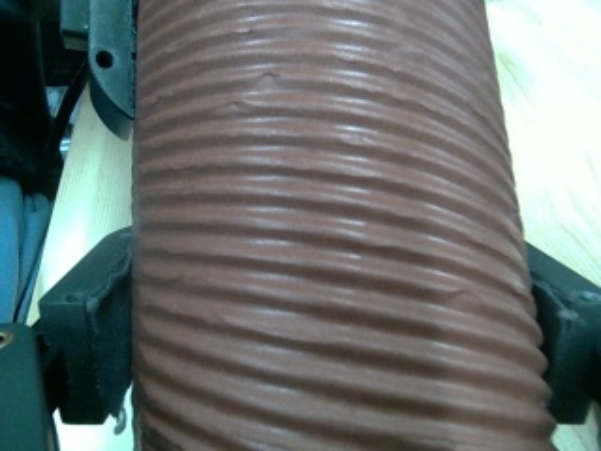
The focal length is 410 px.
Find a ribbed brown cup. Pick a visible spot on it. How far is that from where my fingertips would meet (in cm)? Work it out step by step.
Where the fingertips would meet: pixel (303, 249), depth ≈ 11.2 cm
Ribbed brown cup: pixel (337, 333), depth ≈ 5.0 cm
Ahead = object depth - fingertip depth = 5.0 - 11.2 = -6.2 cm
Right of the fingertips ≈ -0.1 cm
Down from the fingertips ≈ 0.7 cm
Distance = √(ahead² + right² + down²) = √((-6.2)² + (-0.1)² + 0.7²) = 6.2 cm
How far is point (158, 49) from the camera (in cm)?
6.9
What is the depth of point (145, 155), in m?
0.070
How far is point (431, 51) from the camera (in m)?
0.061
